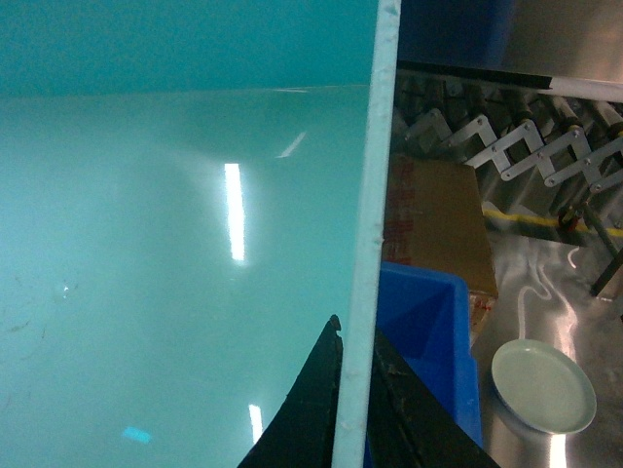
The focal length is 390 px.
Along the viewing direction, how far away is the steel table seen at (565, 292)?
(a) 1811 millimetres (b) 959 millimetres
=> (b) 959 millimetres
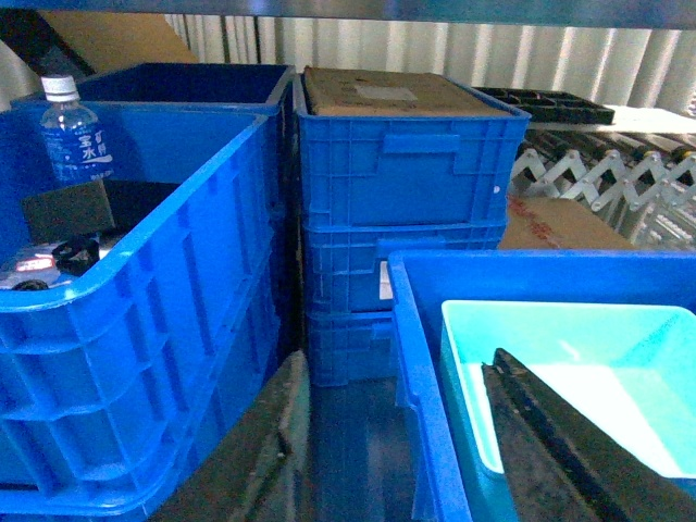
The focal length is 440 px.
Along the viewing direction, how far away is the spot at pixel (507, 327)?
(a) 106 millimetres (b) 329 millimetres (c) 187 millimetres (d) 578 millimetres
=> (d) 578 millimetres
